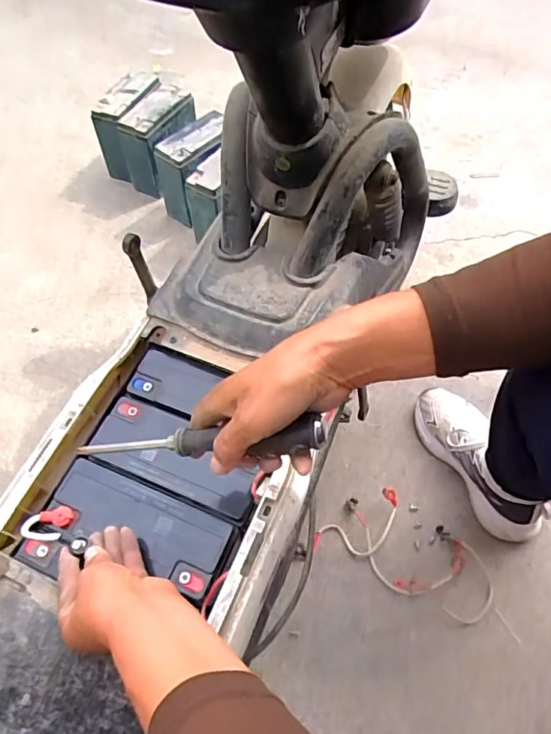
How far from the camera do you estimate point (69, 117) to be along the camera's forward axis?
126.5 cm

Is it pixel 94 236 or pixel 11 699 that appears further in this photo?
pixel 94 236

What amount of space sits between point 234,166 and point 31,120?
102.0cm

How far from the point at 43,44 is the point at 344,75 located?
1.223m

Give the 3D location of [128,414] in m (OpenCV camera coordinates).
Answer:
(-0.155, 0.050, 0.533)

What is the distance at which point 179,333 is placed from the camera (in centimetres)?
55.7

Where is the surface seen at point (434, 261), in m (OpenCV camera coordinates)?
(0.344, -0.228, 1.096)

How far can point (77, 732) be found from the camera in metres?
0.341

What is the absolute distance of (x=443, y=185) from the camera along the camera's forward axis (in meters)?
0.781

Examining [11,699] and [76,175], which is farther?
[76,175]

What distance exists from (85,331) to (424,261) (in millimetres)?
708

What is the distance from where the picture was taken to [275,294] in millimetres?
549

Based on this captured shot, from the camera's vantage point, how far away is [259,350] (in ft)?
1.761

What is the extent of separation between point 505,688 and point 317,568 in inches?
11.01

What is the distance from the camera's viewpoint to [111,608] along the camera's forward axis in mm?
341

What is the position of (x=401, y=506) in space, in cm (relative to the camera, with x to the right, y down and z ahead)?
(19.6, 21.7, 78.3)

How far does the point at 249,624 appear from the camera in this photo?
434 mm

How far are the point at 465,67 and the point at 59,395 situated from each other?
1508 mm

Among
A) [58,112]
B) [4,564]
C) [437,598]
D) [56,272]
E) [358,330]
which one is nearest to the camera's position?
[358,330]

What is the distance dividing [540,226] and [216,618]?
1155 millimetres

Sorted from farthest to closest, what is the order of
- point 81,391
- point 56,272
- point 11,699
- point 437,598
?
point 56,272 > point 437,598 > point 81,391 > point 11,699

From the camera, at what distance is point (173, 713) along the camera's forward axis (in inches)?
10.34

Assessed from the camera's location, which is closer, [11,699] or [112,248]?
[11,699]
